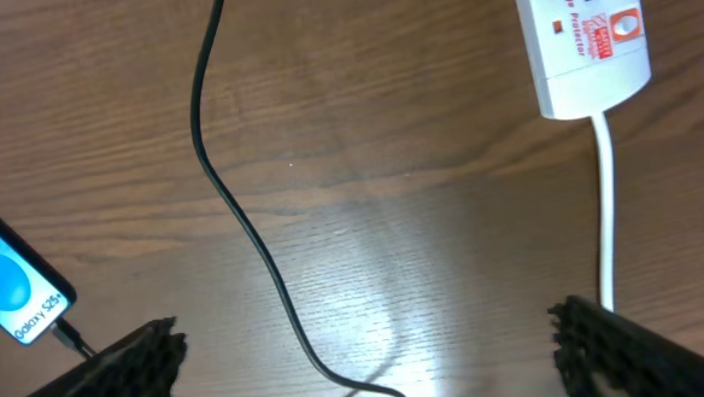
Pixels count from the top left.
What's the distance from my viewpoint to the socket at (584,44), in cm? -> Around 24.3 cm.
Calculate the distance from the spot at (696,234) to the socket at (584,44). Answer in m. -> I'd say 0.176 m.
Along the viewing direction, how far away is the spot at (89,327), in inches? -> It's about 13.8 in away.
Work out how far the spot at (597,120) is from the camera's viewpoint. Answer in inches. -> I'd say 10.6 in.
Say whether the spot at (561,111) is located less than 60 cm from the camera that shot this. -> Yep
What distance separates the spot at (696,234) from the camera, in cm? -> It's 29.3 cm away.
